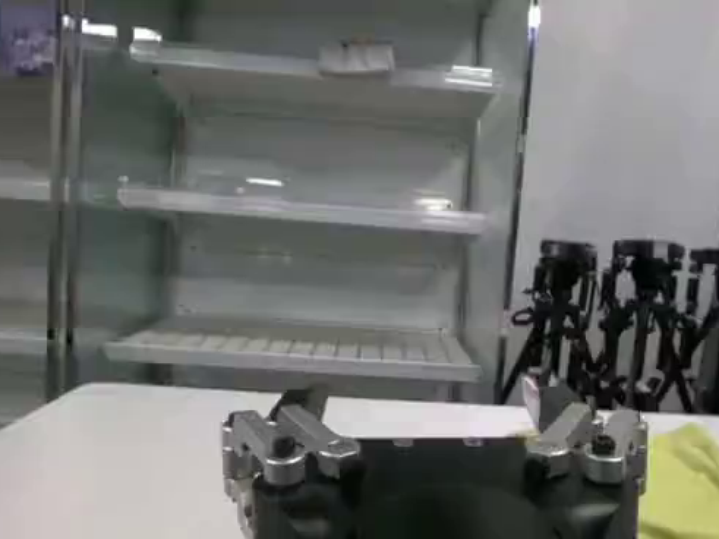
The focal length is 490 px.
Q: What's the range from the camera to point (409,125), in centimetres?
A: around 154.3 cm
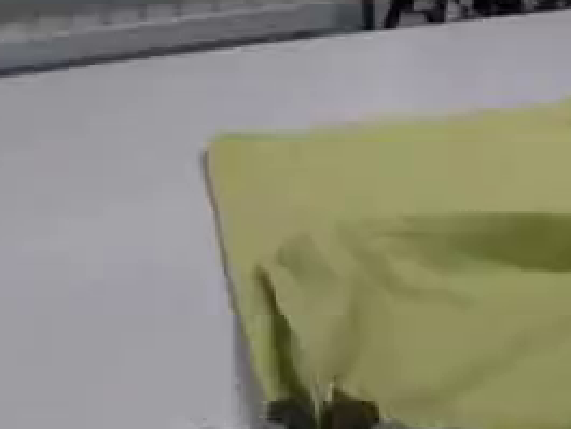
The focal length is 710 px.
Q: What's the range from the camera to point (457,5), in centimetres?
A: around 123.0 cm
